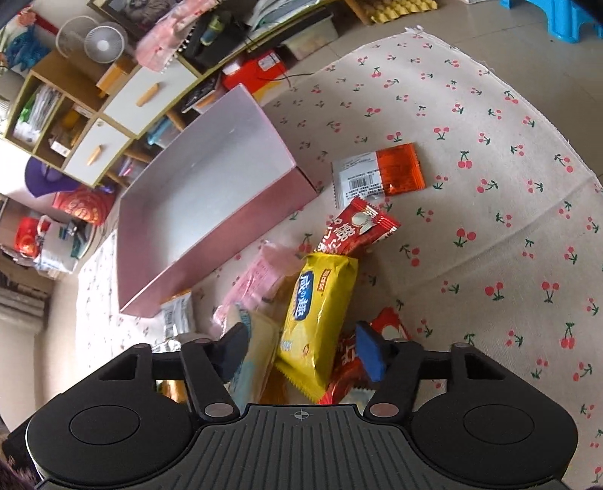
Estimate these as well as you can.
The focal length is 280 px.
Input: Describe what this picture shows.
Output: A black gripper reaches toward a pile of colourful wrapped snacks beside an open pink box on a cherry-patterned tablecloth, with a cluttered white-drawered shelf unit in the background.
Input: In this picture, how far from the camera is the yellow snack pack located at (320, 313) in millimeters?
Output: 151
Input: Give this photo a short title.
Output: Gripper over snacks on cherry-print cloth
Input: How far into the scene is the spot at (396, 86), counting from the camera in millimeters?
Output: 222
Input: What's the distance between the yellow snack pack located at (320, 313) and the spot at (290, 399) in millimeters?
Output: 78
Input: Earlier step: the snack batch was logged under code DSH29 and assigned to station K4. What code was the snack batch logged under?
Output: The snack batch was logged under code DSH29.
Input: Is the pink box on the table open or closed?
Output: The pink box is open.
